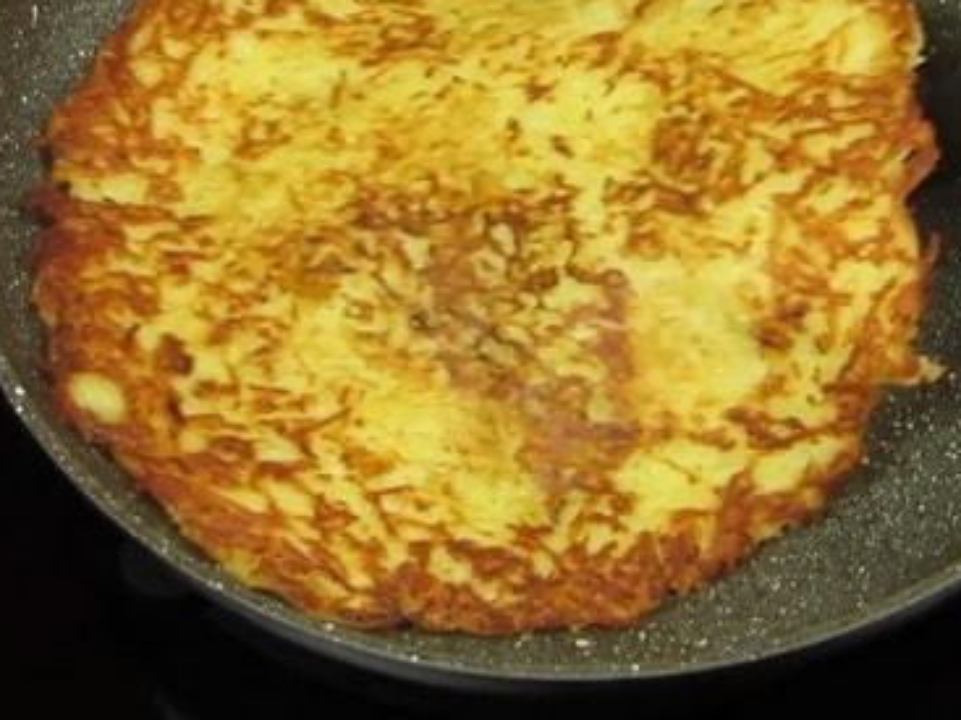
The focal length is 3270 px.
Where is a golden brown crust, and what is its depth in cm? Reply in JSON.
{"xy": [490, 252], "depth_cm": 66.0}
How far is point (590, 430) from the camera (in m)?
0.642
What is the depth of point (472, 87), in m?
0.686
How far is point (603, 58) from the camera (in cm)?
69.0
